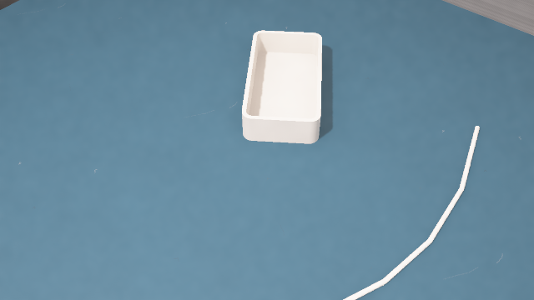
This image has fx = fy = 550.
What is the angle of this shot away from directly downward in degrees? 42
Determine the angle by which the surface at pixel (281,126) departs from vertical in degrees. 0
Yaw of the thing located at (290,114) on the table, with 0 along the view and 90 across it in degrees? 5
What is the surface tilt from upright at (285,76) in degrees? 90
